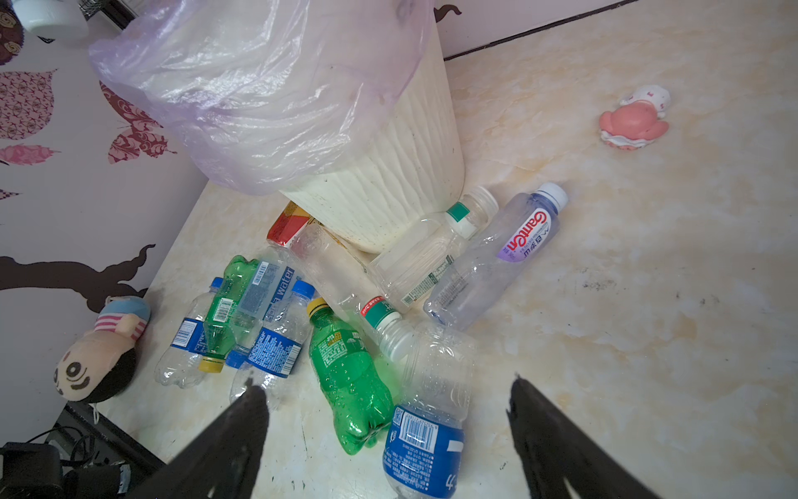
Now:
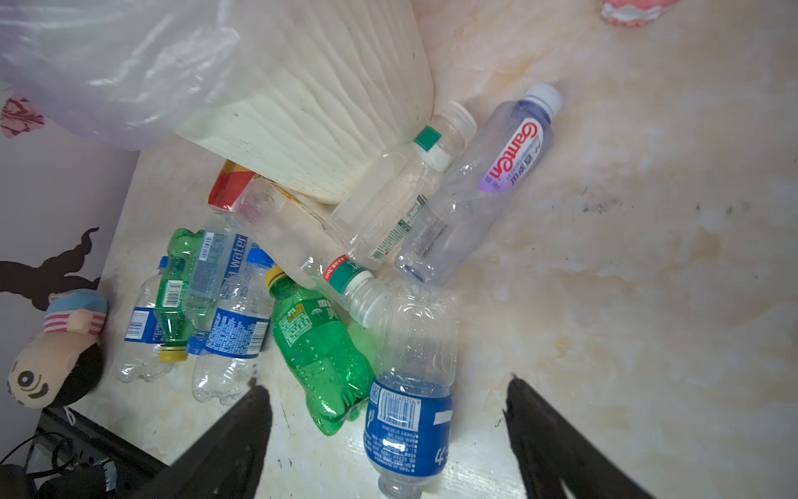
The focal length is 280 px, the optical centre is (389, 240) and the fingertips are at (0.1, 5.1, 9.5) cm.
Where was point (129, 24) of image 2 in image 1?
[291, 128]
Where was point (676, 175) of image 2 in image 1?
[660, 267]
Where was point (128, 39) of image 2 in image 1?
[286, 136]
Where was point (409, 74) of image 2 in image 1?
[448, 163]
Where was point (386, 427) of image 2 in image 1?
[406, 446]
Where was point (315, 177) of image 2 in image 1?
[364, 230]
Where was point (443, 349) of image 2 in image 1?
[459, 386]
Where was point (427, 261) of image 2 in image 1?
[450, 310]
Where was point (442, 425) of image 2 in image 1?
[454, 453]
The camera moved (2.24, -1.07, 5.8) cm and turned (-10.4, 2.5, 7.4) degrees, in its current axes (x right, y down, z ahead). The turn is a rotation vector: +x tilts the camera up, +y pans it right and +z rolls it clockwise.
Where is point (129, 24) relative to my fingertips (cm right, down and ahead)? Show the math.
Same point in image 1: (291, 128)
Lens distortion: small
Without the rotation = (291, 128) rotated by (10.4, -2.5, -7.4) degrees = (248, 78)
Shift in x = 248 - 129 = 119 px
Pixels from centre = 248 - 389 = -141 px
Depth = (focal length * move right - pixels from centre * move ahead) / shift = (280 * 2.24 - (-141) * 5.8) / 119 = (627.2 - (-817.8)) / 119 = 1445 / 119 = 12.1 cm
Right of the camera ~ -11.3 cm
Down from the camera ~ -8.7 cm
From the fingertips = (right, down, depth) - fingertips = (-11.3, -8.7, 12.1) - (0.1, 5.1, 9.5) = (-11.4, -13.8, 2.6) cm
Between the fingers? no
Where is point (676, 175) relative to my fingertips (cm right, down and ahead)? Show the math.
Same point in image 1: (660, 267)
Lens distortion: small
Without the rotation = (660, 267) rotated by (10.4, -2.5, -7.4) degrees = (638, 183)
Shift in x = 638 - 676 = -38 px
Pixels from centre = 638 - 389 = 249 px
Depth = (focal length * move right - pixels from centre * move ahead) / shift = (280 * 2.24 - 249 * 5.8) / (-38) = (627.2 - 1444.2) / (-38) = -817 / (-38) = 21.5 cm
Right of the camera ~ 22.2 cm
Down from the camera ~ -4.6 cm
From the fingertips = (right, down, depth) - fingertips = (22.2, -4.6, 21.5) - (0.1, 5.1, 9.5) = (22.1, -9.7, 12.0) cm
Between the fingers? no
